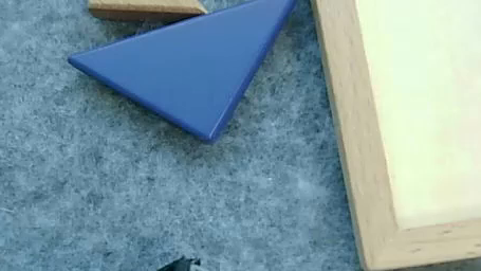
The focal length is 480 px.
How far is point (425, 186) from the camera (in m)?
0.124
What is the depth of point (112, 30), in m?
0.140
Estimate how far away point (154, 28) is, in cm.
13.8
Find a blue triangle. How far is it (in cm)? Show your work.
Position in the image: (189, 70)
Endpoints: (181, 22), (216, 139)
Size in pixels = √((216 − 181)² + (139 − 22)²) = 122 px
Actual size ≈ 3.3 cm
Distance from the camera = focal length × actual size / size in pixels = 480 × 3.3 / 122 = 13.0 cm
